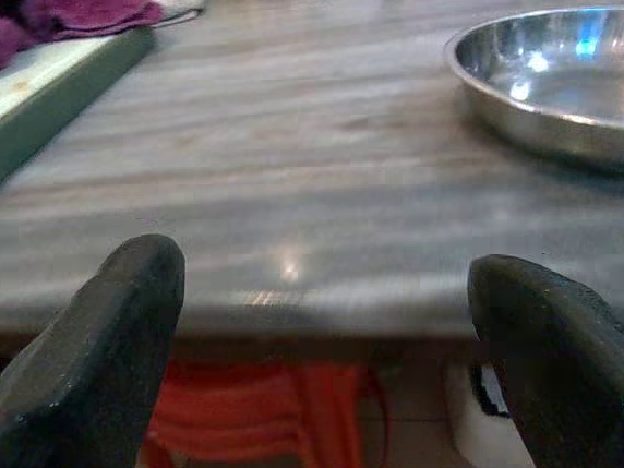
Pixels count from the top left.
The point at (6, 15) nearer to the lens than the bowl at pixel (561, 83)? No.
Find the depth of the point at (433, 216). 6.9 inches.
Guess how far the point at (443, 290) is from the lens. 5.8 inches.
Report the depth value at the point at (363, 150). 8.7 inches.
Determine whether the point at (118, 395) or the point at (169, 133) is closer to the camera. The point at (118, 395).
